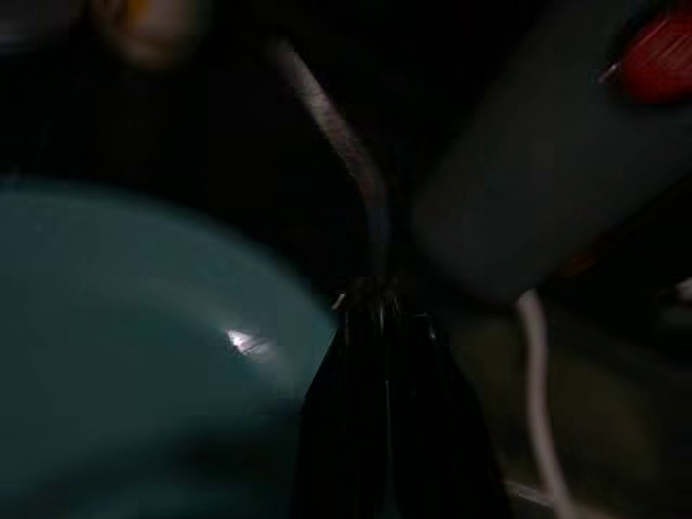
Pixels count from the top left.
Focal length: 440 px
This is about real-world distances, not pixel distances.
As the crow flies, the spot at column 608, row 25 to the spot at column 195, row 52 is 23.6 cm.
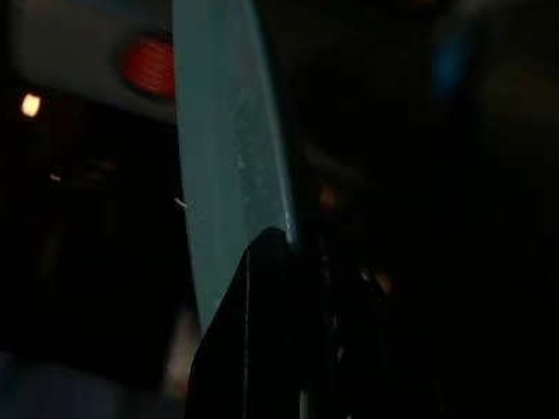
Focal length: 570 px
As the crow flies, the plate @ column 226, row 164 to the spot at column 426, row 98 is 20.5 cm.
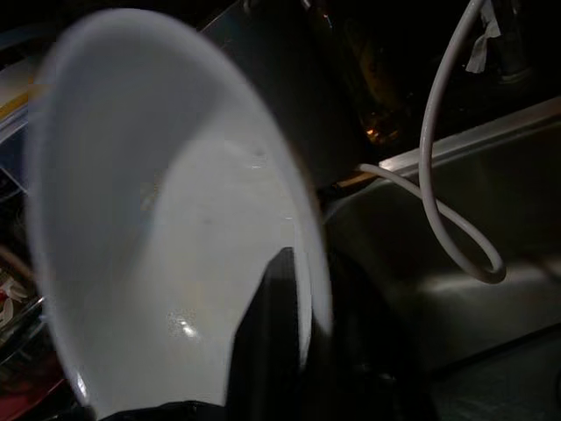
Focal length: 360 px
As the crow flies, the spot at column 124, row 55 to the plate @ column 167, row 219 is 6.7 cm.
